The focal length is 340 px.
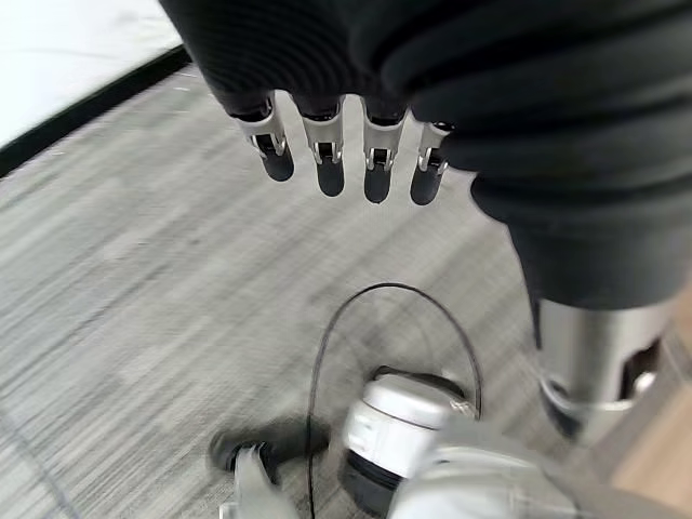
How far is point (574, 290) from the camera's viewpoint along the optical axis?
0.074 metres

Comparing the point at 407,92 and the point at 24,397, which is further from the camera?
the point at 24,397

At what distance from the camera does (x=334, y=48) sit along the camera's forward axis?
62mm

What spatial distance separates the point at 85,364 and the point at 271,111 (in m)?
0.597

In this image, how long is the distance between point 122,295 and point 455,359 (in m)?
0.566

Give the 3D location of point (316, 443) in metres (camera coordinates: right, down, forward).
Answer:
(-0.060, 0.268, 0.548)

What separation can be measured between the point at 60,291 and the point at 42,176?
0.647ft

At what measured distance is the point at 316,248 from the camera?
0.602 metres

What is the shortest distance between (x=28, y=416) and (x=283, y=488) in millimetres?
400

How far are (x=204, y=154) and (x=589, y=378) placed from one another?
0.655 meters

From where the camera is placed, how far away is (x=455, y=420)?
29.5 cm

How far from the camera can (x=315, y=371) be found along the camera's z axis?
22.30 inches

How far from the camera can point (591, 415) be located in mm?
100

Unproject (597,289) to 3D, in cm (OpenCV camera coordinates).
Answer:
(5.0, 0.2, 7.0)

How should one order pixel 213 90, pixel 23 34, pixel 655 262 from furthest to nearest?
pixel 23 34, pixel 213 90, pixel 655 262

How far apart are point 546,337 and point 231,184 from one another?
601 mm

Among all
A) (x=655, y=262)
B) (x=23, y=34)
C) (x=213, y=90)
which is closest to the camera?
(x=655, y=262)

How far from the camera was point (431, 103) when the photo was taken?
0.200 feet

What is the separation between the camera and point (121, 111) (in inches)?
23.36

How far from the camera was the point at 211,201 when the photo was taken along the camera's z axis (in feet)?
1.943

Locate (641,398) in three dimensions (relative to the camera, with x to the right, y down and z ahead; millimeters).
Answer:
(525, 220, 619)

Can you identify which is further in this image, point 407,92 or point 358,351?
point 358,351

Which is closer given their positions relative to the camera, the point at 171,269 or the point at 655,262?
the point at 655,262
